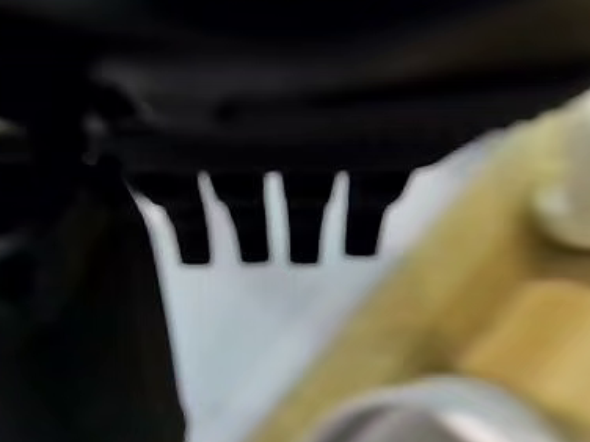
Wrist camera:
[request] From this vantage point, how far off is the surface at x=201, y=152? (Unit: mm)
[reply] Estimated at 70mm.
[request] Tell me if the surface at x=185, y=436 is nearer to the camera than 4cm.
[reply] no
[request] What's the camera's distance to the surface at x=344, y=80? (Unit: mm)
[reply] Approximately 56mm.
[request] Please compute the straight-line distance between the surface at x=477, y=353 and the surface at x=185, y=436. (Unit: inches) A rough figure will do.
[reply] Around 9in.
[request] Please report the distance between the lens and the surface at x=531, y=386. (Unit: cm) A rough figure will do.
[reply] I'd say 22cm.
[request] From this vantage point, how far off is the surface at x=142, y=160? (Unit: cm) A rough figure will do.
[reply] Roughly 7cm.
